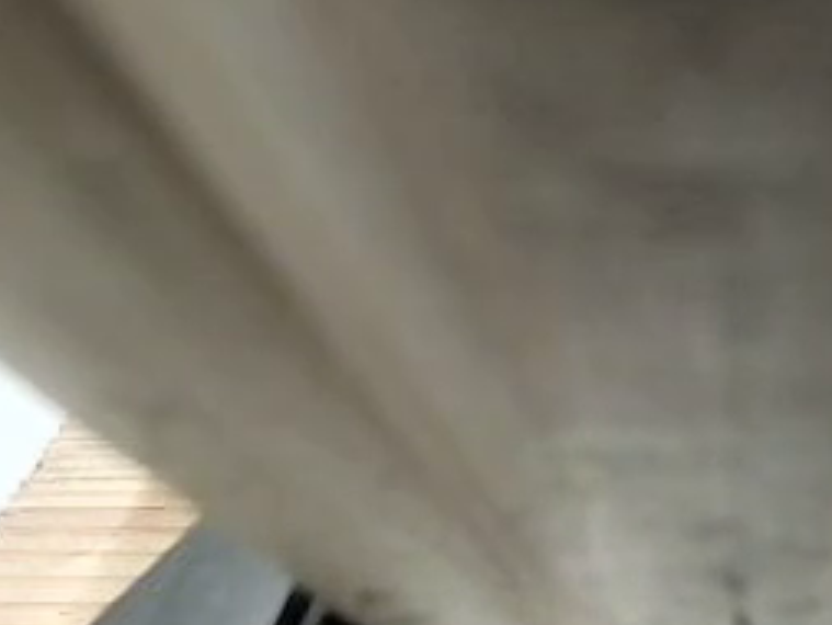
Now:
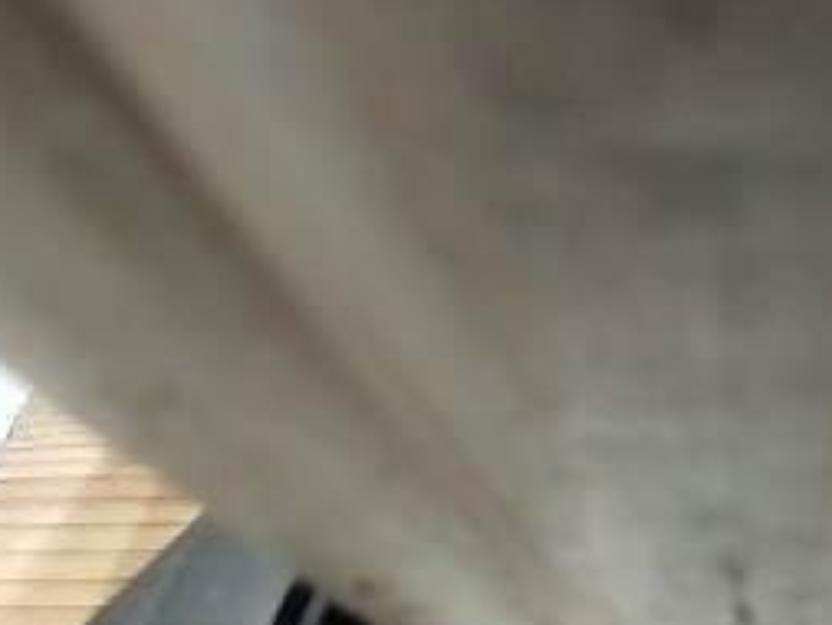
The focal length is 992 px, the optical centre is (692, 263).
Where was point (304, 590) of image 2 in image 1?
on the gripper
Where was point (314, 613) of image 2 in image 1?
on the gripper
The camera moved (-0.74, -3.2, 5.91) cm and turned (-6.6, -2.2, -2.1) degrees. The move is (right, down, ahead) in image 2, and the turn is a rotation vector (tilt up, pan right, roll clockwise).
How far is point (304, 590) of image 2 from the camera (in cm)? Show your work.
Match in image 1: it moves with the camera, so can't triangulate
Depth by eye: about 6.4 cm
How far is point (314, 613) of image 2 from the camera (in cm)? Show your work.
Match in image 1: it moves with the camera, so can't triangulate
Depth by eye: about 6.4 cm
